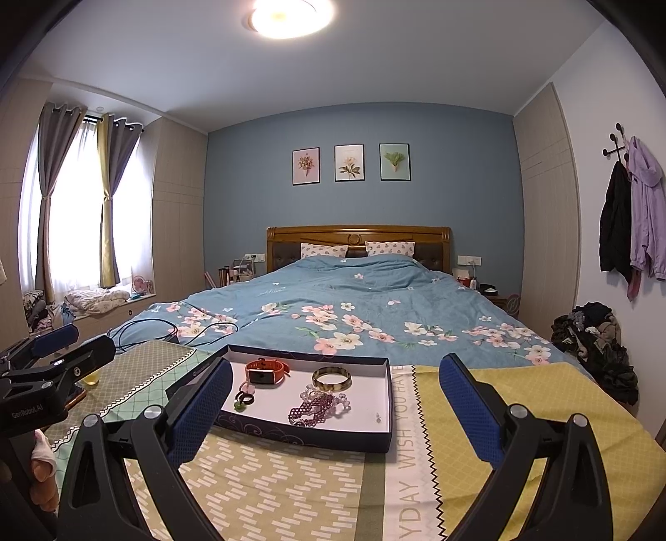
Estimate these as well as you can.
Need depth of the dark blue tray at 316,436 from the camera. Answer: 9.6 in
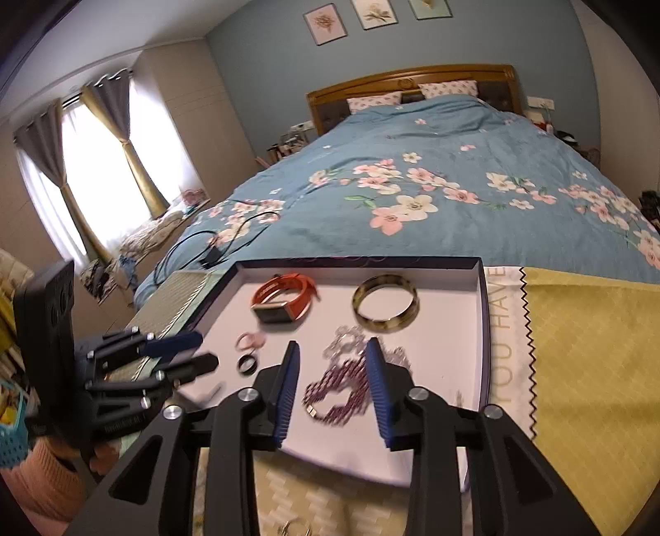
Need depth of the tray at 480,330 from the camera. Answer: 6.7 in
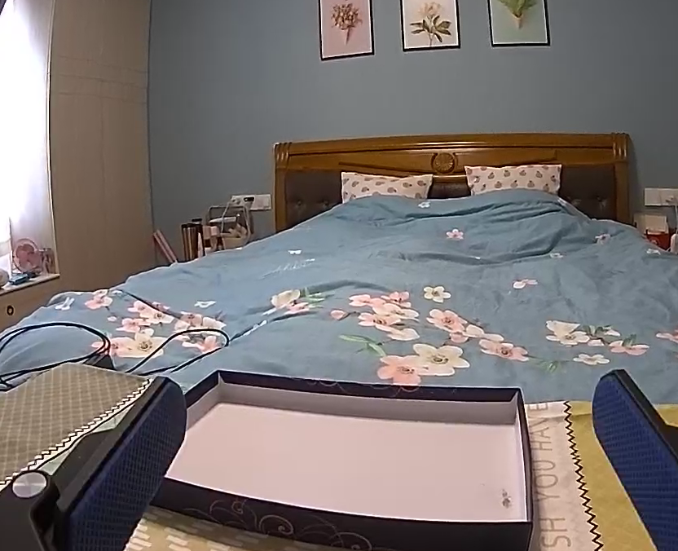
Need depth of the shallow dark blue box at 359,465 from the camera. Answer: 15.0 in
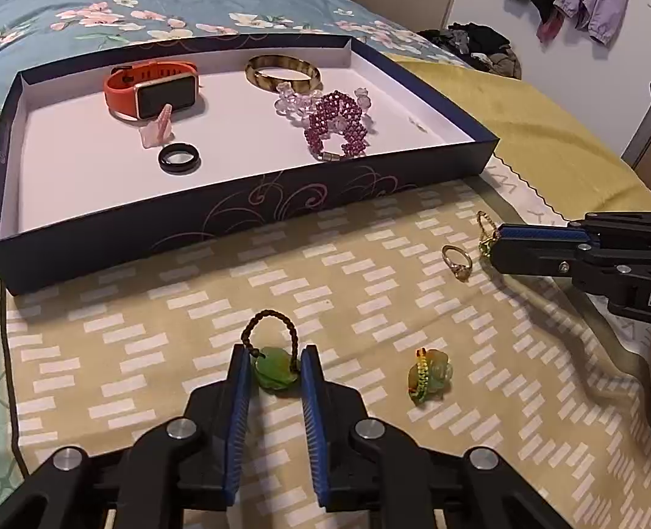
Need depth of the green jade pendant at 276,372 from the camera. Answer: 4.9 in
